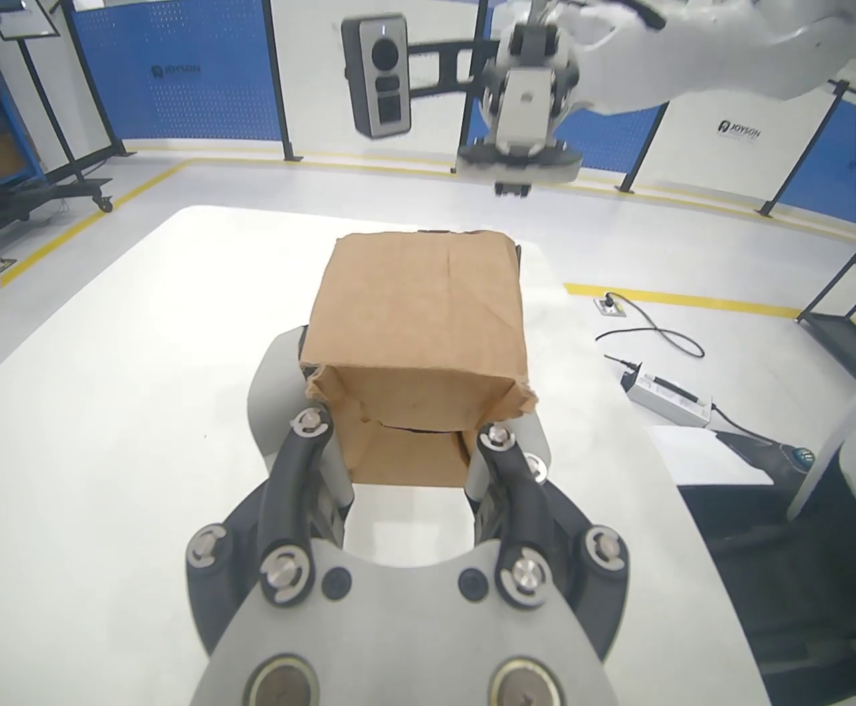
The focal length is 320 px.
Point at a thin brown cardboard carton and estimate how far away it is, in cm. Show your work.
Pixel: (414, 346)
Opposite edges: (301, 363), (525, 355)
Size in pixels = √((525 − 301)² + (363 − 355)²) = 224 px
Physical size ≈ 6.9 cm
Depth = focal length × physical size ÷ size in pixels = 320 × 6.9 ÷ 224 = 9.9 cm
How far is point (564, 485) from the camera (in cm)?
24.4
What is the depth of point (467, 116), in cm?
231.6
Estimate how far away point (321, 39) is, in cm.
202.2
